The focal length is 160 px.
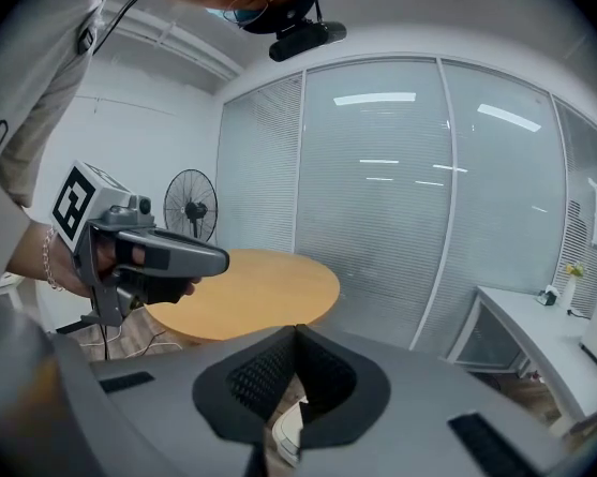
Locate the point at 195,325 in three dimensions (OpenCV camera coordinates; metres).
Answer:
(-0.318, 0.267, 0.412)

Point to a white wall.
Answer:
(142, 135)

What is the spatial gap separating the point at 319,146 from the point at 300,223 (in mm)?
616

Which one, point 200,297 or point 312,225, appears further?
point 312,225

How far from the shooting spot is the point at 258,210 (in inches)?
57.85

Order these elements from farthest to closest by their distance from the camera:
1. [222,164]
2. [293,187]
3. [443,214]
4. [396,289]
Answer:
[222,164]
[293,187]
[396,289]
[443,214]

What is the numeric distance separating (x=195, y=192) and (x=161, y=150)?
64.5 cm

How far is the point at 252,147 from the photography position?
142.0cm

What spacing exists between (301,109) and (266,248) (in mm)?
1241

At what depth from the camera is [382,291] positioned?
108.1cm

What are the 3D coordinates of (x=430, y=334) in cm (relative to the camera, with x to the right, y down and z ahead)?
(100.6, 71.4, 92.0)

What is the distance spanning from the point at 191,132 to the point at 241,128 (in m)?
0.69

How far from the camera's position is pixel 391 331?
3.502 feet

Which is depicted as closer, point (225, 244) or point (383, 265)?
point (383, 265)

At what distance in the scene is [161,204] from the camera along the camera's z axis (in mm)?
1379

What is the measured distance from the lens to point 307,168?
121.7cm

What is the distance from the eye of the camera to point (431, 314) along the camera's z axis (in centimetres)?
91.8

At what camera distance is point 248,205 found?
1523mm
